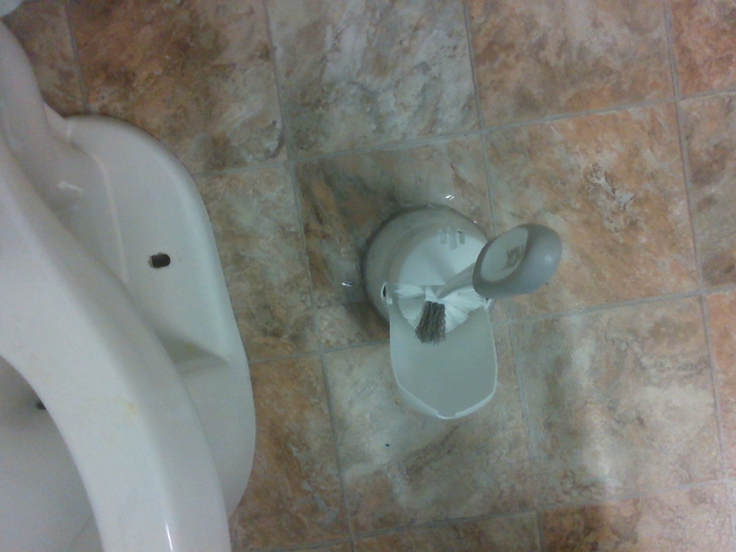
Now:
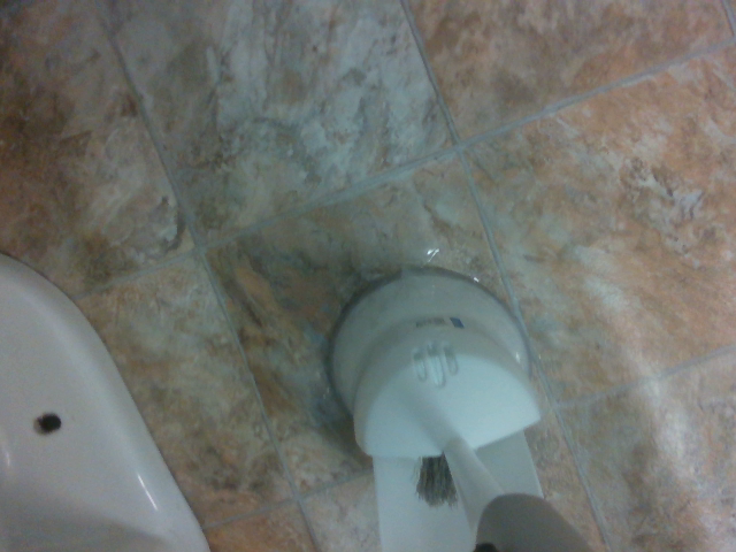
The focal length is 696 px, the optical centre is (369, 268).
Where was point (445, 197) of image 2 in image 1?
[466, 162]
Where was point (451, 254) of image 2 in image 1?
[462, 201]
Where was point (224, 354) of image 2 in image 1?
[291, 239]
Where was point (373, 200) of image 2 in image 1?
[417, 154]
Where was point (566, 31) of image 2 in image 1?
[568, 70]
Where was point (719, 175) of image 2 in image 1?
[647, 186]
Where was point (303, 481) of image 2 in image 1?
[327, 340]
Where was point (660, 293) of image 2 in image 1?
[594, 256]
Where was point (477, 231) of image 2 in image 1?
[483, 190]
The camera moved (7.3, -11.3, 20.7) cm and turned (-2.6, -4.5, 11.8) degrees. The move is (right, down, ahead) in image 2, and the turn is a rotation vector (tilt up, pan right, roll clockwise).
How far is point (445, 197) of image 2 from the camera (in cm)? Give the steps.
In image 1: (466, 162)
Lens distortion: small
Without the rotation = (466, 162) rotated by (2.6, 4.5, -11.8) degrees = (495, 104)
Disparity in y = 104 - 197 = -93 px
Pixels from centre = 104 - 268 = -164 px
Depth = (focal length * move down - pixels from centre * move ahead) / disparity = (696 * (-11.3) - (-164) * 20.7) / (-93) = (-7864.8 - (-3394.8)) / (-93) = -4470 / (-93) = 48.1 cm
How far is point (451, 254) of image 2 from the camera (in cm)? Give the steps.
In image 1: (462, 201)
Lens distortion: small
Without the rotation = (462, 201) rotated by (2.6, 4.5, -11.8) degrees = (499, 144)
Disparity in y = 144 - 254 = -110 px
Pixels from centre = 144 - 268 = -124 px
Depth = (focal length * move down - pixels from centre * move ahead) / disparity = (696 * (-11.3) - (-124) * 20.7) / (-110) = (-7864.8 - (-2566.8)) / (-110) = -5298 / (-110) = 48.2 cm
